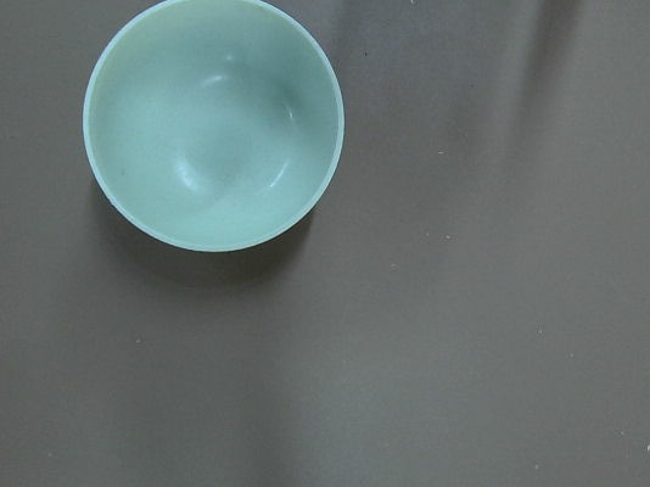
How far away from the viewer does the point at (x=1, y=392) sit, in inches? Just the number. 13.5
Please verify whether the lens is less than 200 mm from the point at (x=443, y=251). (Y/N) N
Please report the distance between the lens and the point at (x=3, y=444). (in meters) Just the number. 0.343
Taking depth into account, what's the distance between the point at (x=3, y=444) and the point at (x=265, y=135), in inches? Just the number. 9.7
